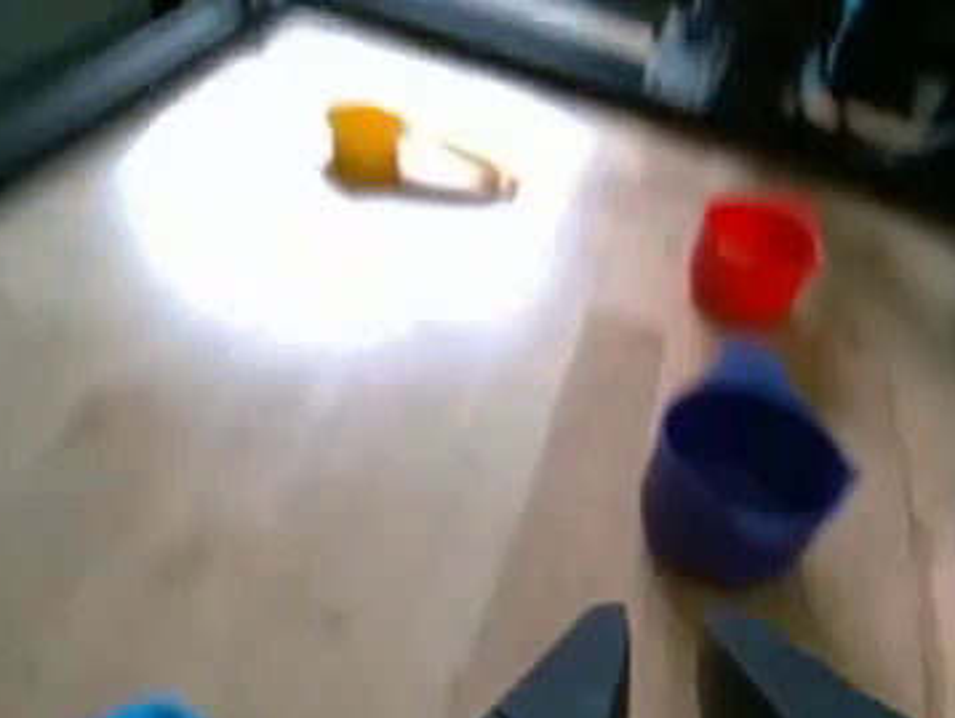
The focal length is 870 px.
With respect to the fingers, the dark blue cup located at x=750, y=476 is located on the right.
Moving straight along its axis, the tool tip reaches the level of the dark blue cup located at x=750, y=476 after 28.3 centimeters.
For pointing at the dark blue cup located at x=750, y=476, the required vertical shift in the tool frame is down.
